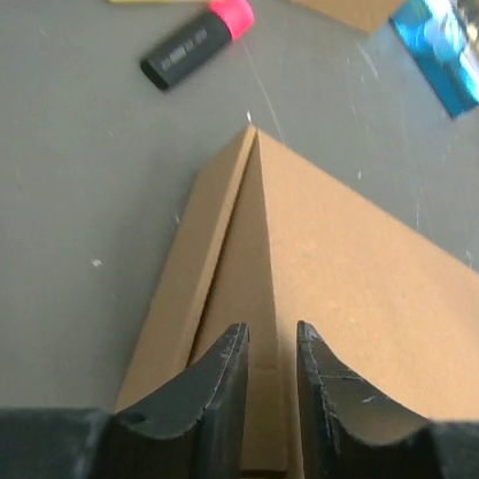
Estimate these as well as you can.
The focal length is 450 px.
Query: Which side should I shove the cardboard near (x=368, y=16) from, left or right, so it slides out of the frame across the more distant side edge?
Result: right
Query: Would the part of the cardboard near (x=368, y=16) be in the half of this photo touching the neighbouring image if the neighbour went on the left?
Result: no
